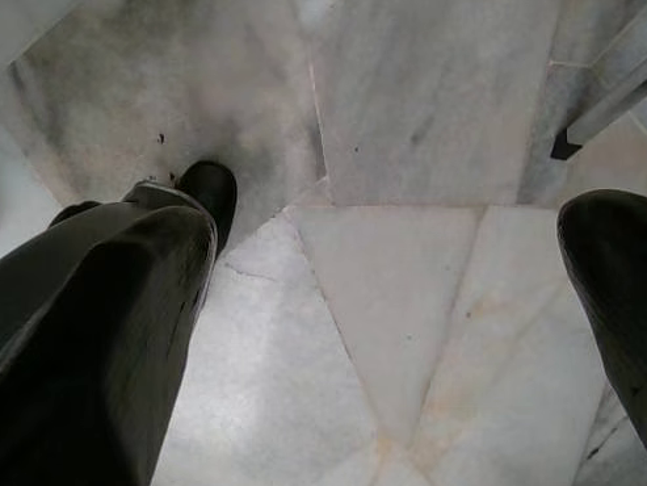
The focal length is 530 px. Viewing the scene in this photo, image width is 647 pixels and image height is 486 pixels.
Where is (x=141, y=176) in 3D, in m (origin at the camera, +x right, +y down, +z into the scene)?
(-0.212, -0.077, 0.615)

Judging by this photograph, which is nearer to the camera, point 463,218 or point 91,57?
point 91,57

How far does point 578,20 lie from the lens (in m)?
0.607

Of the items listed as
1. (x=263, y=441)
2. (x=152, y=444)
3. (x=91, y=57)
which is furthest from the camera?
(x=263, y=441)

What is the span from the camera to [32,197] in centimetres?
61.0

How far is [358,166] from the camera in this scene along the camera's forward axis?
2.076 ft

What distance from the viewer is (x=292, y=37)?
0.592m

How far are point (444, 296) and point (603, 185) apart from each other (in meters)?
0.237

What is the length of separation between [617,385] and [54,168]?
0.637 m

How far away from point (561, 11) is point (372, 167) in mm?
274

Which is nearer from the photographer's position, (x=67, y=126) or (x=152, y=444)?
(x=152, y=444)

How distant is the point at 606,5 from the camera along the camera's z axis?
1.986 ft

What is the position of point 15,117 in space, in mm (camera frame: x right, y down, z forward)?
(-345, -140, 587)

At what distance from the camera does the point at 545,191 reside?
65.5 cm

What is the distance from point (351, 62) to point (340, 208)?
167mm

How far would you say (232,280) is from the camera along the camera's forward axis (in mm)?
652

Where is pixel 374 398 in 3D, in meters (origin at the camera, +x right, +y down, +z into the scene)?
(0.067, 0.205, 0.701)

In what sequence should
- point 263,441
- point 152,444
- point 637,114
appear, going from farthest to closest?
point 263,441
point 637,114
point 152,444

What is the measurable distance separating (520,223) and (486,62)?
19.7cm

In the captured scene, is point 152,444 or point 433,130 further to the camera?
point 433,130

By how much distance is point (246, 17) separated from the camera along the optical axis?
1.912ft

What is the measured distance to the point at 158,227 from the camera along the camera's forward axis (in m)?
0.084

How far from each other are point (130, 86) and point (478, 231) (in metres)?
0.442
